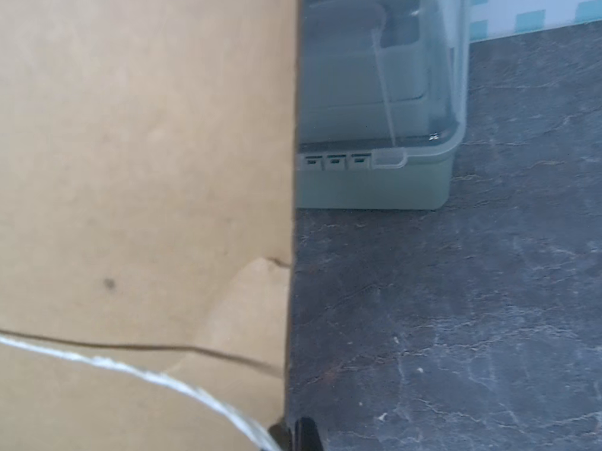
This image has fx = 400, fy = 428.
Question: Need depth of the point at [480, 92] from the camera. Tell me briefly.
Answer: Looks like 452 mm.

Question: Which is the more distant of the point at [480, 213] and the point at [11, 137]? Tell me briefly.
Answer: The point at [480, 213], I'd say.

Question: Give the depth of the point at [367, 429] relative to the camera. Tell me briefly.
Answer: It's roughly 330 mm from the lens.

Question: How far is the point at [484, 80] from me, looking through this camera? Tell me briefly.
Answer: Roughly 458 mm.

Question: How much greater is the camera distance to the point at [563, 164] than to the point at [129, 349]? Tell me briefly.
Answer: Close to 297 mm.

